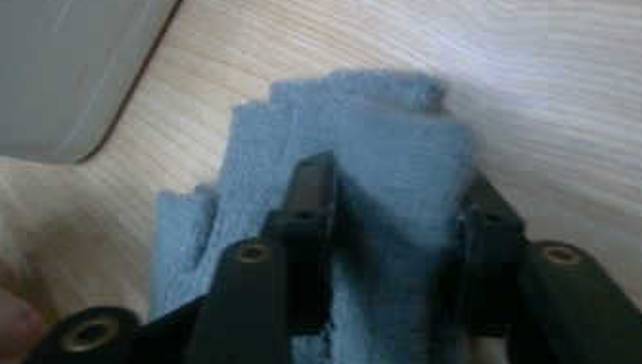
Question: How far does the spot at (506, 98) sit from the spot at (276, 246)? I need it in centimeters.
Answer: 7.4 centimeters.

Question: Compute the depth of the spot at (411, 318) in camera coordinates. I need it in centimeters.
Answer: 8.0 centimeters.

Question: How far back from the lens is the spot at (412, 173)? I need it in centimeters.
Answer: 8.1 centimeters.

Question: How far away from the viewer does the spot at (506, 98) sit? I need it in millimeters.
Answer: 107 millimeters.

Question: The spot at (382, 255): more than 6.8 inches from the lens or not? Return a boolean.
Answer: False

